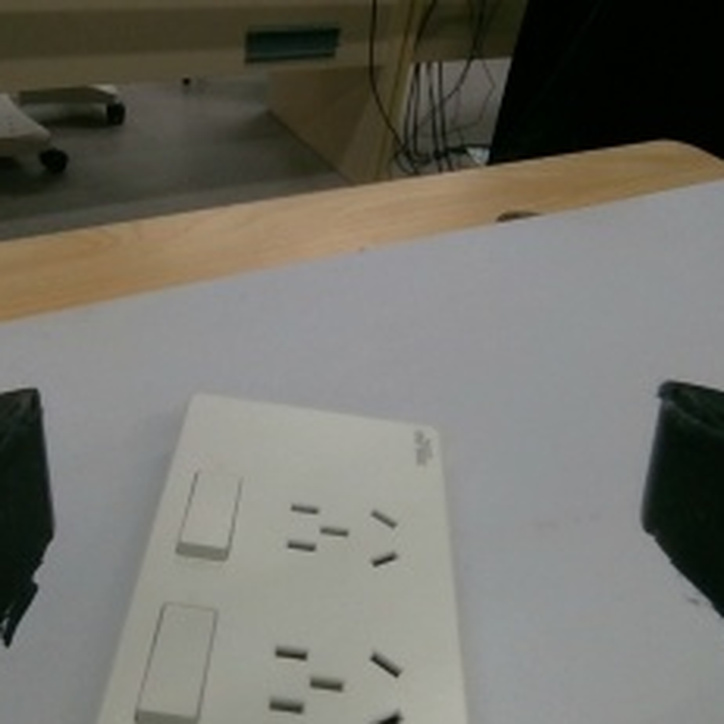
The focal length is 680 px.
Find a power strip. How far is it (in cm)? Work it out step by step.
Pixel: (293, 634)
Edge pixels: (142, 573), (449, 573)
Apparent span = 449 − 142 = 307 px
True span ≈ 8.4 cm
Distance from the camera = focal length × true span / apparent span = 680 × 8.4 / 307 = 18.6 cm
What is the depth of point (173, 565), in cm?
18.1
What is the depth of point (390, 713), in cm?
15.9
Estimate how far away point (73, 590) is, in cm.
19.9
